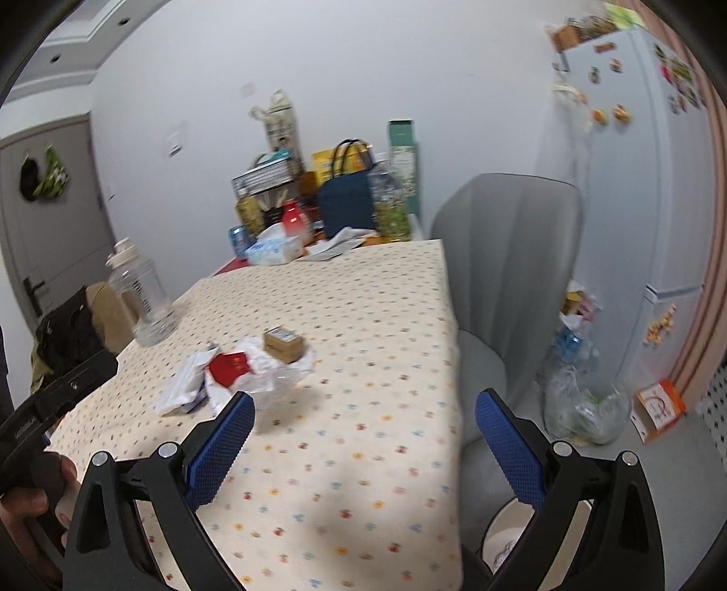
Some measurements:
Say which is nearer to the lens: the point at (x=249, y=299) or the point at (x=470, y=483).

point at (x=249, y=299)

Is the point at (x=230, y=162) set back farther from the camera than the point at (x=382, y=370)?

Yep.

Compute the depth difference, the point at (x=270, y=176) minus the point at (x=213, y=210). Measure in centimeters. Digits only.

-22.6

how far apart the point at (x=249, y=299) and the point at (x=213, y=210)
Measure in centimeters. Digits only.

88.8

